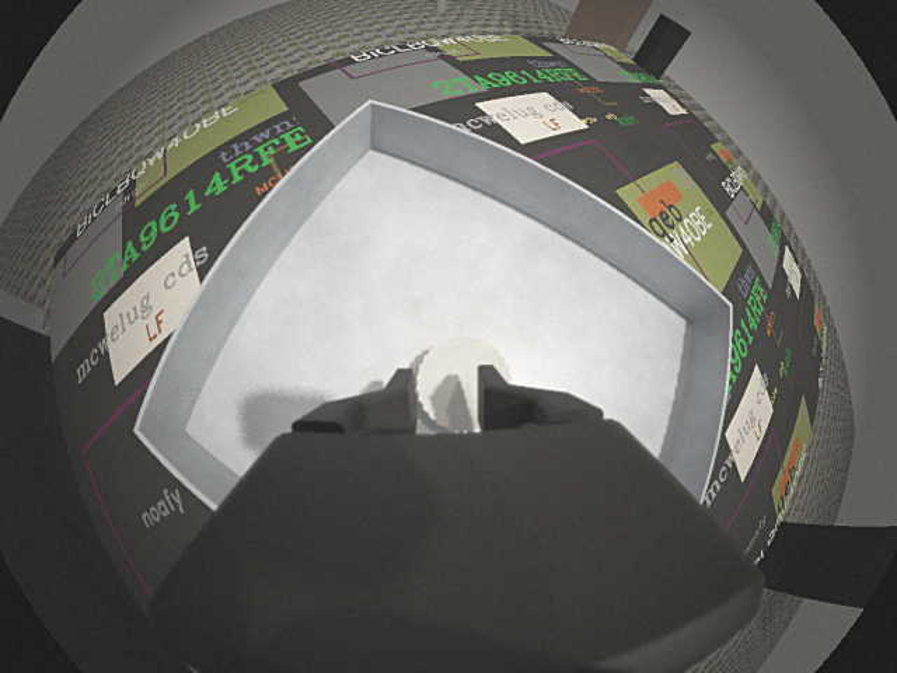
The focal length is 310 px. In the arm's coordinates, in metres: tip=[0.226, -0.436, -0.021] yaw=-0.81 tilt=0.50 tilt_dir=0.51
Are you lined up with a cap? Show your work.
Cap: at (456, 382)
Where the gripper would land: (440, 398)
Error right in the image ≈ 0.007 m
Error up in the image ≈ 0.007 m
Image right, in the arm's axes = (cos(yaw), sin(yaw)) = (cos(-0.81), sin(-0.81)) = (0.689, -0.724)
Image up, in the arm's axes = (-sin(yaw), cos(yaw)) = (0.724, 0.689)
Move = error right · image right + error up · image up = 0.007 · (0.689, -0.724) + 0.007 · (0.724, 0.689) = (0.010, 0.000) m
Goal = tip + move = (0.226, -0.436) + (0.010, 0.000) = (0.236, -0.436) m
Length of the move = √(0.010² + 0.000²) = 0.010 m
Lined up (within 0.02 m)? 0.010 < 0.02, so yes
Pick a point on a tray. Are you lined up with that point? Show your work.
Tray: at (421, 274)
Where the gripper would land: (440, 398)
Error right in the image ≈ -0.006 m
Error up in the image ≈ 0.068 m
Image right, in the arm's axes = (cos(yaw), sin(yaw)) = (cos(-0.81), sin(-0.81)) = (0.689, -0.724)
Image up, in the arm's axes = (-sin(yaw), cos(yaw)) = (0.724, 0.689)
Move = error right · image right + error up · image up = -0.006 · (0.689, -0.724) + 0.068 · (0.724, 0.689) = (0.045, 0.051) m
Goal = tip + move = (0.226, -0.436) + (0.045, 0.051) = (0.271, -0.385) m
Length of the move = √(0.045² + 0.051²) = 0.068 m
Lined up (within 0.02 m)? 0.068 ≥ 0.02, so no
